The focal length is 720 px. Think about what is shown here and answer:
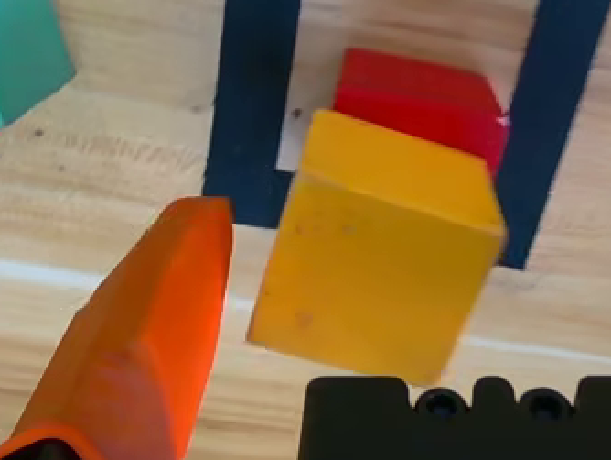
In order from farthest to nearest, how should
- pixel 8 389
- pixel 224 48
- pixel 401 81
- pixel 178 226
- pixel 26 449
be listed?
pixel 8 389, pixel 224 48, pixel 401 81, pixel 178 226, pixel 26 449

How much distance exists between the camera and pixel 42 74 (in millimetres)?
189

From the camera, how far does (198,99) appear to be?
20.6 cm

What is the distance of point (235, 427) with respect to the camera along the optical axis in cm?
26.2

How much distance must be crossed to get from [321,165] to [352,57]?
2.52 inches

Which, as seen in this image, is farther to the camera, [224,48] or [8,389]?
[8,389]

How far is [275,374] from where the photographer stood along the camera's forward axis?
0.249m

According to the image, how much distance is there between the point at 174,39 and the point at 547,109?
0.105 metres

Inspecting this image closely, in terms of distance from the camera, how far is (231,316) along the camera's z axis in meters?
0.240

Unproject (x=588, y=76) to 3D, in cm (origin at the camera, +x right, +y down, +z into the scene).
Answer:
(7.9, -4.3, 19.0)

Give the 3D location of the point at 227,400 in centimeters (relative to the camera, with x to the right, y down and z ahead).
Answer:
(-2.6, 5.8, 25.7)

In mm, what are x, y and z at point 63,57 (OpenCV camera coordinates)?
(-64, -46, 200)

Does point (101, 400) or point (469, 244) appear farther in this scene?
point (469, 244)

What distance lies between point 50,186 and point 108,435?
14.2 centimetres

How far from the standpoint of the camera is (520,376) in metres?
0.241

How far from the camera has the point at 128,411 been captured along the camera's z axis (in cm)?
10.2

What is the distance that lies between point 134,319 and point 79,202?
128 mm

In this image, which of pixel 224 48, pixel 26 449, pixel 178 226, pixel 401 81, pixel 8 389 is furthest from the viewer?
pixel 8 389

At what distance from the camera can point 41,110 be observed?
213mm

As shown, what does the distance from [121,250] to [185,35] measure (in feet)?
0.236

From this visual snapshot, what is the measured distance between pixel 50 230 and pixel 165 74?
6.4 centimetres

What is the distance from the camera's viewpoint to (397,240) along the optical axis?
0.130 m

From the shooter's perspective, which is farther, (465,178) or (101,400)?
(465,178)
